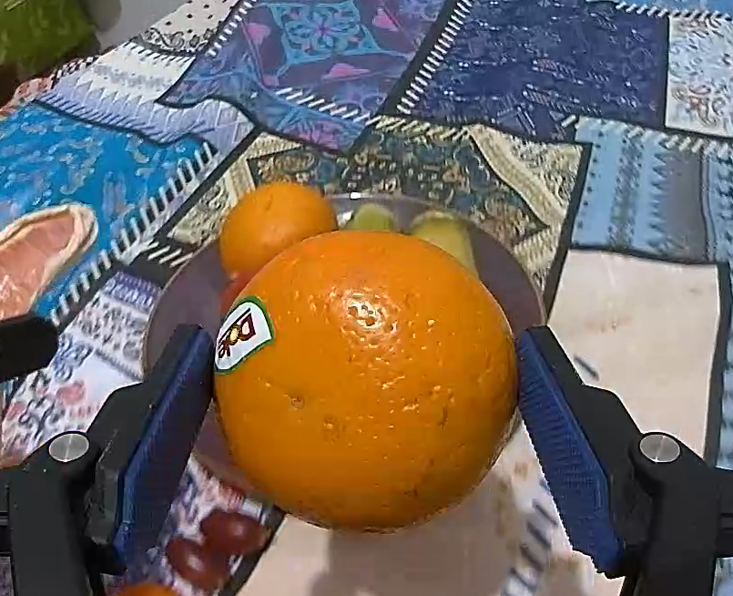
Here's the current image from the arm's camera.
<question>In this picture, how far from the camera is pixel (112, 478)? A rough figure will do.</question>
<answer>7 cm</answer>
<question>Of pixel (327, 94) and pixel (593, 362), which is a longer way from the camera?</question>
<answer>pixel (327, 94)</answer>
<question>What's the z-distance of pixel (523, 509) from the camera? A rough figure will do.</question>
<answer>21 cm</answer>
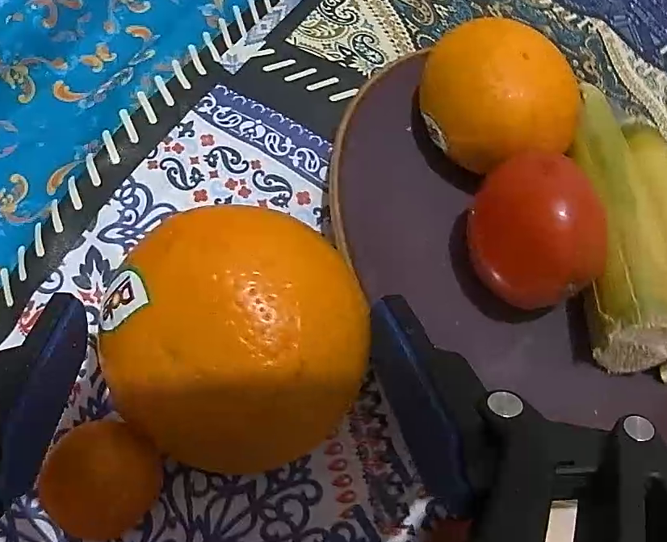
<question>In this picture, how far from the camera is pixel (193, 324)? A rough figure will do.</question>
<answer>10 cm</answer>
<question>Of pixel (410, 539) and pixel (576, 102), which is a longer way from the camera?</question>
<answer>pixel (576, 102)</answer>
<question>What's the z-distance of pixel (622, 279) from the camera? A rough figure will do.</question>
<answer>14 cm</answer>
